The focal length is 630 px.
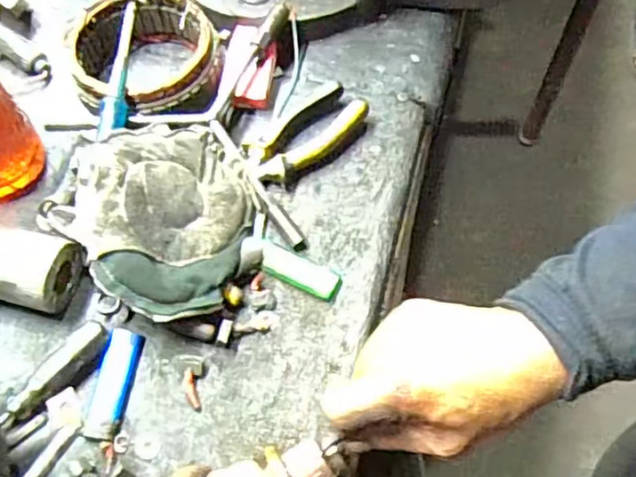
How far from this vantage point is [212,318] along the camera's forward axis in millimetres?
460

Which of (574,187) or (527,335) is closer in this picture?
(527,335)

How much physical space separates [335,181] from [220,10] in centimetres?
19.6

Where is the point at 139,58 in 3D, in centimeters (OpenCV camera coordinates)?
(-16.9, -17.0, 58.4)

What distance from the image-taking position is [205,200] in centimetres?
48.5

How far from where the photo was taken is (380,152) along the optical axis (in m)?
0.536

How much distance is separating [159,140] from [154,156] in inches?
0.65

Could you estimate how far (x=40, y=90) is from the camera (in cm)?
56.3

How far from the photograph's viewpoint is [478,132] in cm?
142.4

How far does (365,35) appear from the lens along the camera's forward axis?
1.929 ft

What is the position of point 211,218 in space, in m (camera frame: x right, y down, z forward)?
(-0.082, -0.015, 0.479)

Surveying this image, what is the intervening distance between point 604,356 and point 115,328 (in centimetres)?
32.6

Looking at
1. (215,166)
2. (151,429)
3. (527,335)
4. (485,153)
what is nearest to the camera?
(527,335)

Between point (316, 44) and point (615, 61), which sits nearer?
point (316, 44)

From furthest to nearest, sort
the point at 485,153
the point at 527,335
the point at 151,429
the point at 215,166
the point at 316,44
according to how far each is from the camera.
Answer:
the point at 485,153 → the point at 316,44 → the point at 215,166 → the point at 151,429 → the point at 527,335

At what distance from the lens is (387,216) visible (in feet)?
1.676

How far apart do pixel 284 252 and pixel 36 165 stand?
0.735ft

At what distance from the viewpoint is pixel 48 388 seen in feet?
1.408

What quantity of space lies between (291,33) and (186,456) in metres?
0.366

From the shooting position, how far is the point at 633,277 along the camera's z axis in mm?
340

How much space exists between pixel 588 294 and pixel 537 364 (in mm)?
48

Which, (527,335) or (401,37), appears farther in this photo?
(401,37)

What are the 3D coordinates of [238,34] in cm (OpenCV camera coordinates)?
(-7.3, -18.7, 57.0)
